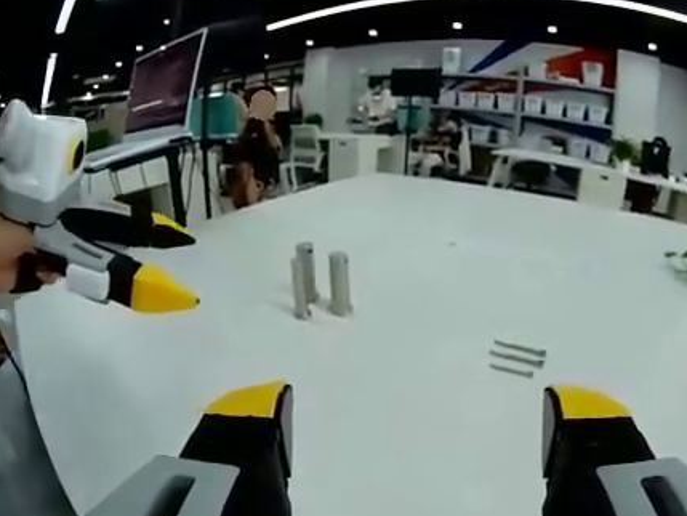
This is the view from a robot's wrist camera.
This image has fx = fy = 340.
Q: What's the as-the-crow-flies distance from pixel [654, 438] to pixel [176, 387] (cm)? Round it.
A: 38 cm
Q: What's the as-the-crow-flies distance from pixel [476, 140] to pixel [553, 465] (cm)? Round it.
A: 561 cm
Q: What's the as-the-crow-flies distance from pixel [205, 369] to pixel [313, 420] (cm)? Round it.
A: 11 cm
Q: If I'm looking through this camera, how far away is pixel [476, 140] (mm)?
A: 4927 mm
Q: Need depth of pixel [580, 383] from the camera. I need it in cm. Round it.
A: 22 cm
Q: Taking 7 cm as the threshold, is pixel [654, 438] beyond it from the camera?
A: yes
